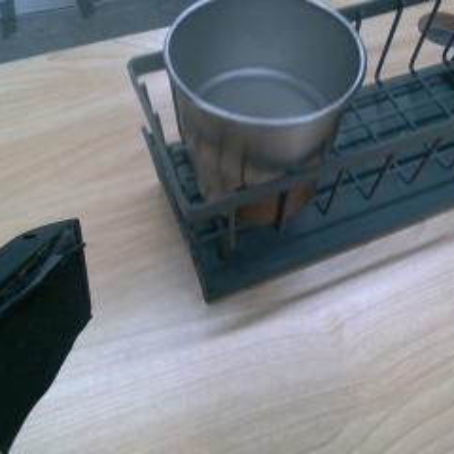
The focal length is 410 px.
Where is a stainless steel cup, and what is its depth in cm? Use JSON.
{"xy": [265, 55], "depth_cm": 20.2}
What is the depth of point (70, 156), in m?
0.29
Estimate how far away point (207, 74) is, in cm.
19.7
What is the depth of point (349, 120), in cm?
26.8
